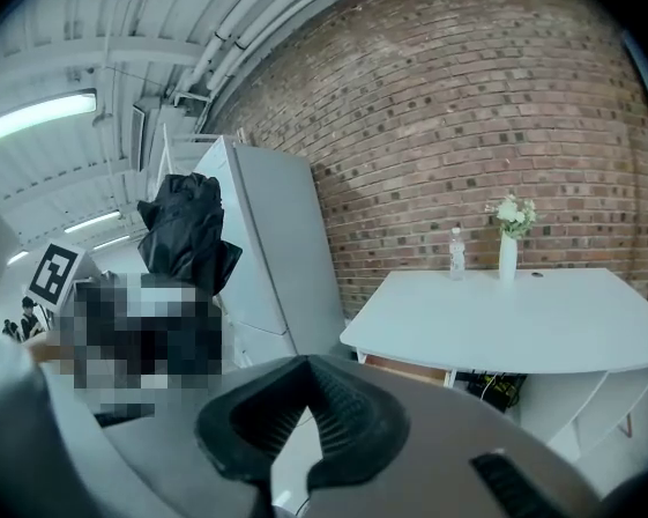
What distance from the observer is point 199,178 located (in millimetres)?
160

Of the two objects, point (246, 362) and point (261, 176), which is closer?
point (261, 176)

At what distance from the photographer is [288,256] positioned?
76.1cm

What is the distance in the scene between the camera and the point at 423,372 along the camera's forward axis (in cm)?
49.1

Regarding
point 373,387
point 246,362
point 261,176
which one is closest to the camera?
point 373,387

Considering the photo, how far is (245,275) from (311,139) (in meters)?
0.883

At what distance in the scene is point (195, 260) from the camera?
14.2 centimetres

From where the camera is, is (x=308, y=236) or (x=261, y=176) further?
(x=308, y=236)

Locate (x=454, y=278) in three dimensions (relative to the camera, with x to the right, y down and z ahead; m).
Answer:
(0.562, 0.077, 0.661)

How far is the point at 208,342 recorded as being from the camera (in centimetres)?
12.9

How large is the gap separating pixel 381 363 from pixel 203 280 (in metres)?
0.660

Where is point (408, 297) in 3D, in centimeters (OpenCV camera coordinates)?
(33.2, 14.9, 64.6)

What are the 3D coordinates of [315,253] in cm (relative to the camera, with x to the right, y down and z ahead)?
(-4.3, -2.8, 93.9)

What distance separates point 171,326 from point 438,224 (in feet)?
3.136

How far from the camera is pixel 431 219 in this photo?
30.08 inches

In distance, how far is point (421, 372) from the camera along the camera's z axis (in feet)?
1.631

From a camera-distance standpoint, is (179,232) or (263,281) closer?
(179,232)

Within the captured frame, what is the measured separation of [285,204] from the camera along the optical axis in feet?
2.531

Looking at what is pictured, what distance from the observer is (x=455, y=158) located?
62.0 cm

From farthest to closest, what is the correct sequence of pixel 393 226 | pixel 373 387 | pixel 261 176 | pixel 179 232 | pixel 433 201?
pixel 393 226, pixel 433 201, pixel 261 176, pixel 179 232, pixel 373 387

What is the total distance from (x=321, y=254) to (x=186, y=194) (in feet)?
2.787

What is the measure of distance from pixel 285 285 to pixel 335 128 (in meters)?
0.881

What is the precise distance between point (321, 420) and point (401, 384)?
0.057 metres
